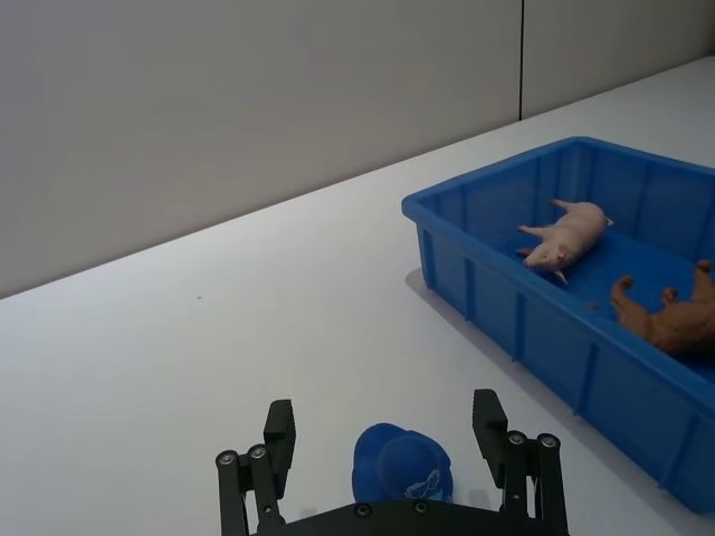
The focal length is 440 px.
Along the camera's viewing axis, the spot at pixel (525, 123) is 619 mm out.
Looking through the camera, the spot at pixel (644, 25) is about 667 mm away.
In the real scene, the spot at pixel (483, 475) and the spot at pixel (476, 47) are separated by 524 mm, point to point.
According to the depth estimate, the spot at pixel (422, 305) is 325 mm from the camera.
